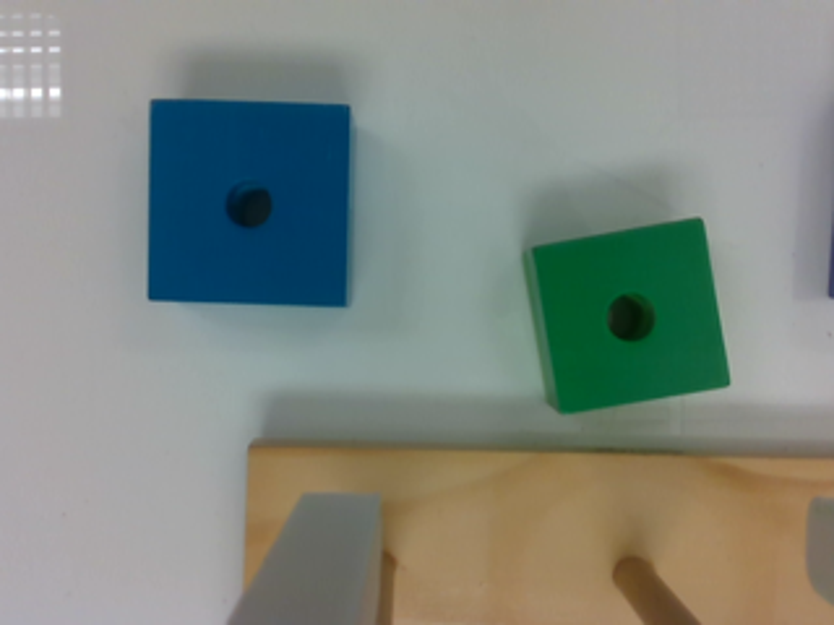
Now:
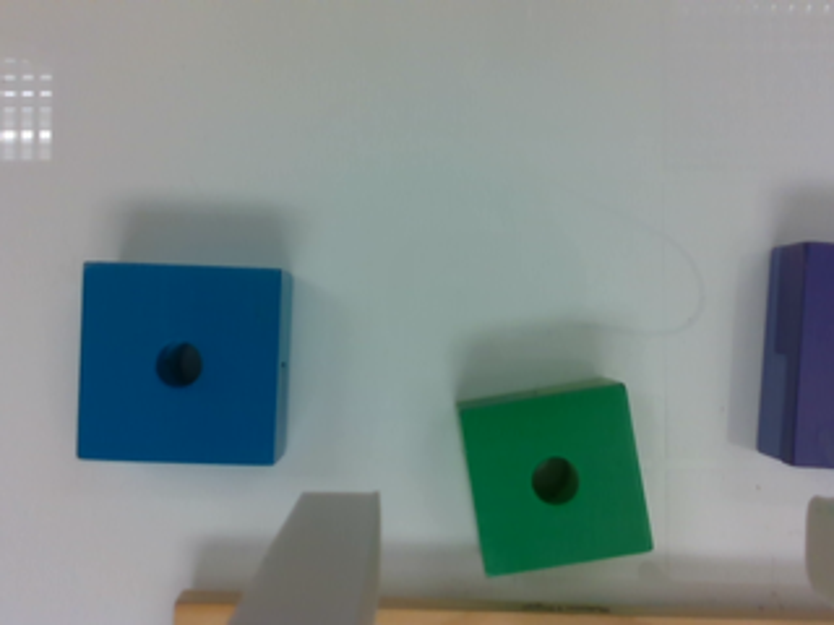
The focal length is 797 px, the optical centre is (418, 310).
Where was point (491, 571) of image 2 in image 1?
[565, 409]
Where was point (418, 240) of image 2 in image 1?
[483, 85]
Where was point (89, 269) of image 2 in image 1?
[157, 106]
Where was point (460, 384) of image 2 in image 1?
[524, 232]
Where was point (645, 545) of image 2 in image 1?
[722, 381]
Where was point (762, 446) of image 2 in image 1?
[831, 292]
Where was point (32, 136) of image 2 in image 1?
out of view
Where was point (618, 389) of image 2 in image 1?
[697, 223]
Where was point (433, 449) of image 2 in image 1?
[500, 299]
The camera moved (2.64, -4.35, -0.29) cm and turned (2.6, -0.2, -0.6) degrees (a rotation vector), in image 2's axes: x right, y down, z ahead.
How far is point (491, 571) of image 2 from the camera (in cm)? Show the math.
Match in image 1: (565, 409)
Lens distortion: small
With the camera's turn undone = (565, 409) rotated by (-2.6, 0.2, 0.6) degrees = (568, 448)
Shift in y = 448 − 571 = -123 px
Pixels from centre = 448 − 310 = 138 px
Depth = (focal length × move down − pixels from centre × move ahead) ÷ shift = (797 × (-4.35) − 138 × (-0.29)) ÷ (-123) = (-3466.95 − (-40.02)) ÷ (-123) = -3426.93 ÷ (-123) = 27.9 cm
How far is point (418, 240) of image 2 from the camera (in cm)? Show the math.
Match in image 1: (483, 85)
Lens distortion: small
With the camera's turn undone = (483, 85) rotated by (-2.6, 0.2, 0.6) degrees = (487, 124)
Shift in y = 124 − 240 = -116 px
Pixels from centre = 124 − 310 = -186 px
Depth = (focal length × move down − pixels from centre × move ahead) ÷ shift = (797 × (-4.35) − (-186) × (-0.29)) ÷ (-116) = (-3466.95 − 53.94) ÷ (-116) = -3520.89 ÷ (-116) = 30.4 cm
